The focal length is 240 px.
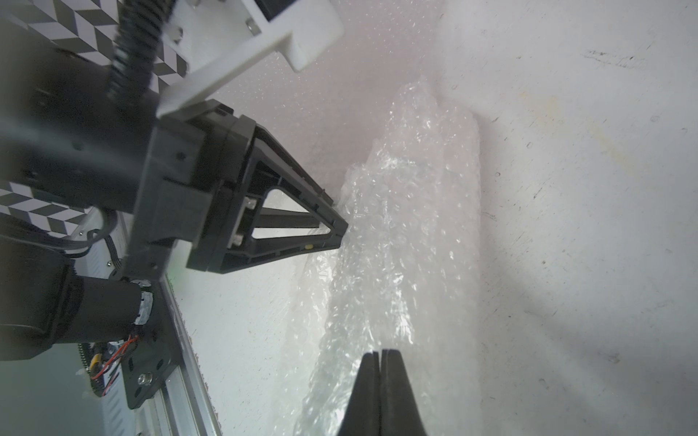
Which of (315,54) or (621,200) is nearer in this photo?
(315,54)

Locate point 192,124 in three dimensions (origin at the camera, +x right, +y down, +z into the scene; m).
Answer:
(-0.067, -0.038, 0.099)

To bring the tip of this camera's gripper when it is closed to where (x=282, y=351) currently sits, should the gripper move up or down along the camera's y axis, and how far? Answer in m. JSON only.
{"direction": "down", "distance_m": 0.048}

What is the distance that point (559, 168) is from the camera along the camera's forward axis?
0.546 feet

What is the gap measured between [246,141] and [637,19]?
288mm

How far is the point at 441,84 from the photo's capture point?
0.223m

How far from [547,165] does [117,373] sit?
44.8 cm

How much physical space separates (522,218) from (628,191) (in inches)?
2.30

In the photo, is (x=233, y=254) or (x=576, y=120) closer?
(x=233, y=254)

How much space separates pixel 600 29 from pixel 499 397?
261 millimetres

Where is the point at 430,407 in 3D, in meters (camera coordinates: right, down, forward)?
(0.042, 0.099, 0.141)

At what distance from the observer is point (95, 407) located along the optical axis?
0.261 metres

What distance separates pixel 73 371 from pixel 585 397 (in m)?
0.486

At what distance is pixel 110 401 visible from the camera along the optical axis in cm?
25.7

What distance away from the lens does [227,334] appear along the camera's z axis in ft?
0.756

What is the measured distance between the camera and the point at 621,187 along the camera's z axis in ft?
0.494

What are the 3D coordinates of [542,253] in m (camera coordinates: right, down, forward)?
(0.118, 0.017, 0.155)

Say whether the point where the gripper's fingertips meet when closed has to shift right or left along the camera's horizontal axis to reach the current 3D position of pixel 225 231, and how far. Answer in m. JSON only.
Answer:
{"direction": "left", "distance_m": 0.074}

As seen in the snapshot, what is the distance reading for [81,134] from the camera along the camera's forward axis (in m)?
0.090

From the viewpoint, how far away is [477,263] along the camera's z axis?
6.61 inches

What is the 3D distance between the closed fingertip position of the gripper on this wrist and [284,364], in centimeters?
13.5

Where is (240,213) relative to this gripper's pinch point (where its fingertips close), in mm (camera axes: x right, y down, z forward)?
(-68, -56, 37)

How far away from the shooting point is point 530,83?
19.3 cm

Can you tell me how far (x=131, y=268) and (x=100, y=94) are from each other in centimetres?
6.6

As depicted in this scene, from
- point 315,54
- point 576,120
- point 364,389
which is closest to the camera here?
point 364,389

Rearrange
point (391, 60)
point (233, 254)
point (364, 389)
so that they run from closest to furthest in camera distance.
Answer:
point (364, 389)
point (233, 254)
point (391, 60)
